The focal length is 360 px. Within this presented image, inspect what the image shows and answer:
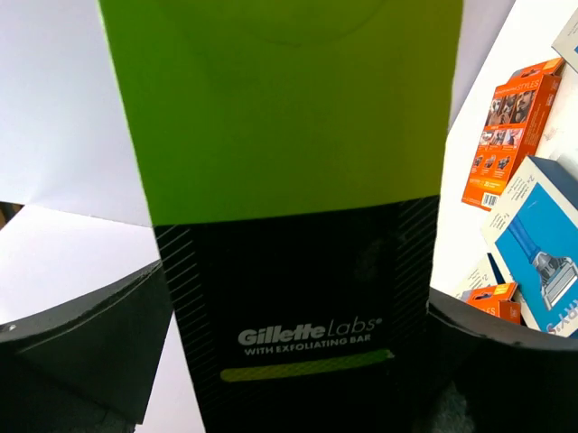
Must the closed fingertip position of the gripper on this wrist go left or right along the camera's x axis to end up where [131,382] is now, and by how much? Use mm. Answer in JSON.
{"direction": "left", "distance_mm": 41}

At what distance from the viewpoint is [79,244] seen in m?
0.828

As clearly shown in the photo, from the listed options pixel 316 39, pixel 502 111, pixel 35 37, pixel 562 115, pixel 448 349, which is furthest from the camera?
pixel 35 37

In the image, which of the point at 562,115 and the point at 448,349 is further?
the point at 562,115

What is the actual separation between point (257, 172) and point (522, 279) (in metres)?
0.402

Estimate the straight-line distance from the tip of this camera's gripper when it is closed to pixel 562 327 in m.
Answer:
0.299

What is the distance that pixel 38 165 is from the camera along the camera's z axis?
2.681ft

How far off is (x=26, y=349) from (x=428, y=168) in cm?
7.9

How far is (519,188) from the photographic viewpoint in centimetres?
40.0

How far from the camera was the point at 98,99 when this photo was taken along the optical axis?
27.78 inches

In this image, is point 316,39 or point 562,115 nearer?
point 316,39

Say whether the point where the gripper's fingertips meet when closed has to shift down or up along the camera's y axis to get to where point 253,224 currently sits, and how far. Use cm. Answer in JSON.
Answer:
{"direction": "up", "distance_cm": 1.6}

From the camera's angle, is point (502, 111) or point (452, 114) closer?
point (502, 111)

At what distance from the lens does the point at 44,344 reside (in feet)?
0.218

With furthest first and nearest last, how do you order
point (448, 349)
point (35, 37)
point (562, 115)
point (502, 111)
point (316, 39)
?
point (35, 37)
point (502, 111)
point (562, 115)
point (448, 349)
point (316, 39)

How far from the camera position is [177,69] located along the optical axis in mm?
53

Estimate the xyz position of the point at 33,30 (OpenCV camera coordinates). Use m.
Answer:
(-0.456, -0.343, 0.632)

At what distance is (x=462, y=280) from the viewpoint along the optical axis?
475mm

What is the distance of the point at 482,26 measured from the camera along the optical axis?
1.885 feet

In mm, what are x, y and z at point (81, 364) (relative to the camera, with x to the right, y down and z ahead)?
(-46, 32, 79)

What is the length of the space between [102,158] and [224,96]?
0.849m

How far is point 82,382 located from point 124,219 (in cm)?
90.3

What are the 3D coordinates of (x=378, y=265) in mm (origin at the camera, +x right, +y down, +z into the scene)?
(19, 9, 74)

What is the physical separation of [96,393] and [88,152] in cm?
83.1

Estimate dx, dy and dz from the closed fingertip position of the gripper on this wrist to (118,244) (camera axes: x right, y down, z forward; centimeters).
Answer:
(-40.1, 4.0, 70.3)

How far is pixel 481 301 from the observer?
396 millimetres
